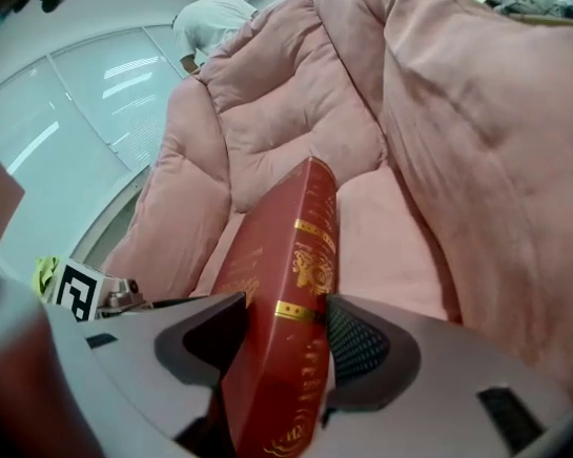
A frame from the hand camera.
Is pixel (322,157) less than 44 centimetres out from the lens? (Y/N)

Y

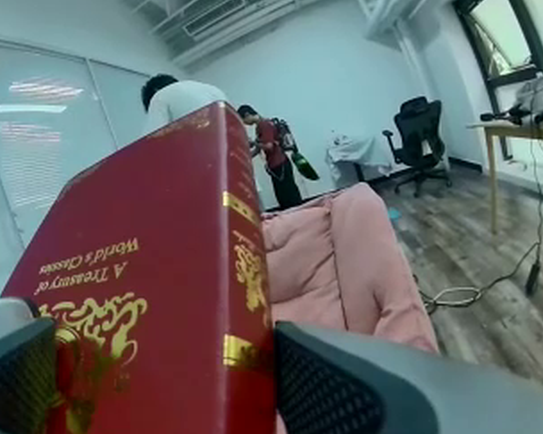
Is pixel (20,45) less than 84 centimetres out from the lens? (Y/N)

N

